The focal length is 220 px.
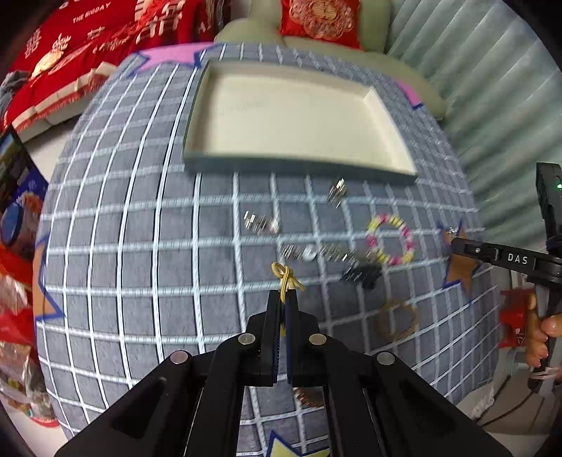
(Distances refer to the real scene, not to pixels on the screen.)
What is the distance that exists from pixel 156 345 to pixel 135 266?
0.072 metres

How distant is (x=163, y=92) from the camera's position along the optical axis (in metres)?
0.223

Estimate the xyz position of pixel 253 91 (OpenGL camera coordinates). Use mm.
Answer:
(-41, 201, -240)

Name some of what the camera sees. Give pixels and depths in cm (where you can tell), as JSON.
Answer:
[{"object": "thin gold cord bracelet", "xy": [286, 275]}, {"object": "empty cream tray", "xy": [298, 115], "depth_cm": 23.7}, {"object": "brown ring bracelet", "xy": [396, 318]}]

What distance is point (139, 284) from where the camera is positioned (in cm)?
15.8

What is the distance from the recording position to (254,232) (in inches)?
7.46

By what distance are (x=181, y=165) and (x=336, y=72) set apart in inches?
12.63

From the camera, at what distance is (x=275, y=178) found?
0.208 meters

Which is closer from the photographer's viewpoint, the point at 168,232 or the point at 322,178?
the point at 168,232

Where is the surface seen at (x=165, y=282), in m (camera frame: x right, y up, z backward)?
(-0.101, -0.036, -0.163)

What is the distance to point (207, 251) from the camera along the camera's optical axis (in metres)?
0.177

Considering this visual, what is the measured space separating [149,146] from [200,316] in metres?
0.192

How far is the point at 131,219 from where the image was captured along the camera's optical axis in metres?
0.171

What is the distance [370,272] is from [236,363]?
170 millimetres

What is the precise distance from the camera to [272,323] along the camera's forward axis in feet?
0.290

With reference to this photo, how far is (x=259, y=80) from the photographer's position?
250 mm

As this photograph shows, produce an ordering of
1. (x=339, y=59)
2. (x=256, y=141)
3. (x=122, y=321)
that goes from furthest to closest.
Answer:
1. (x=339, y=59)
2. (x=256, y=141)
3. (x=122, y=321)

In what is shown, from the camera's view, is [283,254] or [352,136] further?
[352,136]
